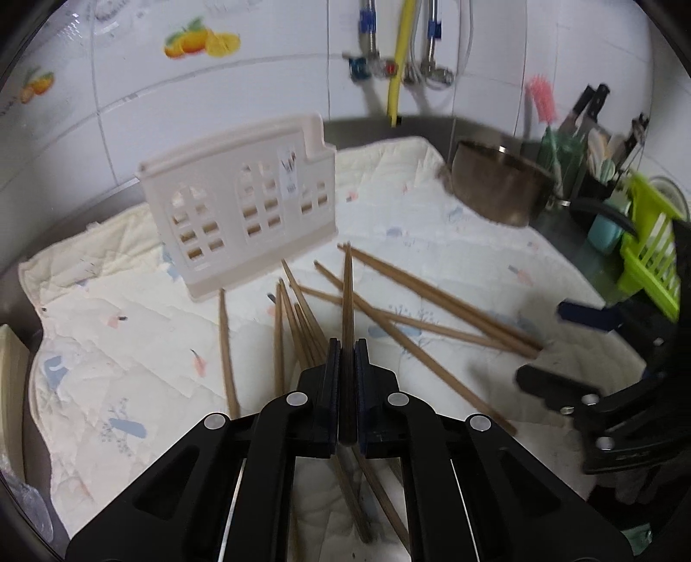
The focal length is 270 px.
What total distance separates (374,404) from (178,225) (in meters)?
0.209

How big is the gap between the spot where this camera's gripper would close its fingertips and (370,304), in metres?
0.115

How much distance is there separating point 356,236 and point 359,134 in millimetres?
193

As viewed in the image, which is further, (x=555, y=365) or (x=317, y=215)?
(x=317, y=215)

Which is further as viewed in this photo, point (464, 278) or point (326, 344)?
point (464, 278)

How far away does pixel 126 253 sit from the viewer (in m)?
0.250

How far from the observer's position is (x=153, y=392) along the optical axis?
16.7 centimetres

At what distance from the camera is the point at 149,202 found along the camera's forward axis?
0.163 metres

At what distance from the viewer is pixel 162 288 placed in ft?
0.832

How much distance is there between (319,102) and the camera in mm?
340

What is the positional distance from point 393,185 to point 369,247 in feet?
0.578

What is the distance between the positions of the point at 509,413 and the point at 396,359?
0.106 m

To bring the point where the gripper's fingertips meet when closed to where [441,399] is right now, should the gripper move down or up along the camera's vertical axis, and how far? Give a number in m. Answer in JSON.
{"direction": "down", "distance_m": 0.055}

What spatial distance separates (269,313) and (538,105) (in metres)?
0.579

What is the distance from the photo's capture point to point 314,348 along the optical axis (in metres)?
0.205

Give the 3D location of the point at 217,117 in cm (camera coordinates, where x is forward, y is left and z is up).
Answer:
(27.3, 17.2, 21.3)

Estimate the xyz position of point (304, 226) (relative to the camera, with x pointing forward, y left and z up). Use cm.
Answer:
(28.0, 4.7, 5.7)

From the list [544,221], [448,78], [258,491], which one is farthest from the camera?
[544,221]

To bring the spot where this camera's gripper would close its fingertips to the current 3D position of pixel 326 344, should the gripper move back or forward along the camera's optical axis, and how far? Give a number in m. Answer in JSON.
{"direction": "forward", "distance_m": 0.078}

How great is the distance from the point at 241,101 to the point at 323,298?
283mm

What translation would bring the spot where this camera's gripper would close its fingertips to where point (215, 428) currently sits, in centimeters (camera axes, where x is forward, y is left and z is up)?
(-7.6, 3.4, -0.4)

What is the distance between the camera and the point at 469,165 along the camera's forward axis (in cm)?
33.6

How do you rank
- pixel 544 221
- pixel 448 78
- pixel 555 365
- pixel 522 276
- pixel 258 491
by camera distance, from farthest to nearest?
pixel 544 221 → pixel 448 78 → pixel 522 276 → pixel 555 365 → pixel 258 491

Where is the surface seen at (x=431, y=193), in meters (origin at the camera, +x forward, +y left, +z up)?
(0.414, -0.139, 0.143)

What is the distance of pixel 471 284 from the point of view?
0.863 ft

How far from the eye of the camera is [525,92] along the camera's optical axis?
33.4 cm

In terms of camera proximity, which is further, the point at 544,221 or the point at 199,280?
the point at 544,221
